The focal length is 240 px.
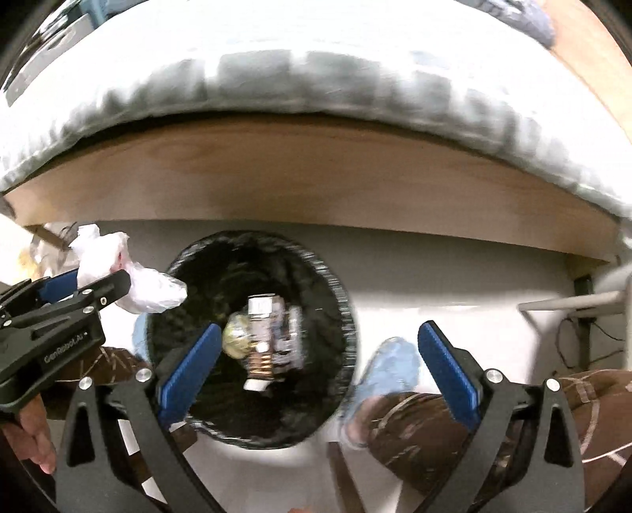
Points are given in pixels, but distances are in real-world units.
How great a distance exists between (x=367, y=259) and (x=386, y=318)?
0.473 ft

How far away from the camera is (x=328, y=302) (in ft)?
1.040

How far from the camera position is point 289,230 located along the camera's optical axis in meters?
0.581

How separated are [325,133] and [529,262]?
83.6 centimetres

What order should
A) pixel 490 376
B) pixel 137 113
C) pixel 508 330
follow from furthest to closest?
pixel 508 330, pixel 137 113, pixel 490 376

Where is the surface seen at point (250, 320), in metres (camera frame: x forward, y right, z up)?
(0.439, -0.135, -0.120)

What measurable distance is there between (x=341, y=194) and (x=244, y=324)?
12.66 inches

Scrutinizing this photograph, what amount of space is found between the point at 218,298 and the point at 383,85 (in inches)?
15.26

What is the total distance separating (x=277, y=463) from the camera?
16.26 inches

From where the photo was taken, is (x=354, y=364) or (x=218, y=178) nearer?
(x=218, y=178)

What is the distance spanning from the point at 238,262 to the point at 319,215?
140 mm

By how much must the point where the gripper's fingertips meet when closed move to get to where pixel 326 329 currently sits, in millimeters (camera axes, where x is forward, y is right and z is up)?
(213, 5, -69)

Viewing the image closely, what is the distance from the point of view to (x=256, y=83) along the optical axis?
0.352 ft

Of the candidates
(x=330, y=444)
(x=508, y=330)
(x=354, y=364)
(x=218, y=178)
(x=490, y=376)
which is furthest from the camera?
(x=508, y=330)

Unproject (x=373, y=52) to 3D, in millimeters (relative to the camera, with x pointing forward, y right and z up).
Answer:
(97, 29, 113)

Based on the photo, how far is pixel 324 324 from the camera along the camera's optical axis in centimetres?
35.1

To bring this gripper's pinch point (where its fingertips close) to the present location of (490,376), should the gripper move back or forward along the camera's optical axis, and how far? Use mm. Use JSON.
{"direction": "back", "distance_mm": 67}

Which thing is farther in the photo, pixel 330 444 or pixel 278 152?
pixel 330 444

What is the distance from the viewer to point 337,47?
0.095 m

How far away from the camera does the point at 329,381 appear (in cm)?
26.2

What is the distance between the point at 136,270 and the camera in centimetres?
14.3

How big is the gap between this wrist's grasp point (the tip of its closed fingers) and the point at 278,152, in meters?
0.145

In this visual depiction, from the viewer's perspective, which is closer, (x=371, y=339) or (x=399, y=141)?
(x=399, y=141)

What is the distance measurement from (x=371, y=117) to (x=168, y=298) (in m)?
0.184

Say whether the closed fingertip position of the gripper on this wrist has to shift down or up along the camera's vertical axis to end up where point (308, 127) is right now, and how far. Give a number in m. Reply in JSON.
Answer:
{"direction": "up", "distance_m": 0.133}

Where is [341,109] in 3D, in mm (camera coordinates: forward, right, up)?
(129, 12, 90)

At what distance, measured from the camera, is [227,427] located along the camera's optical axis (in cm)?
23.6
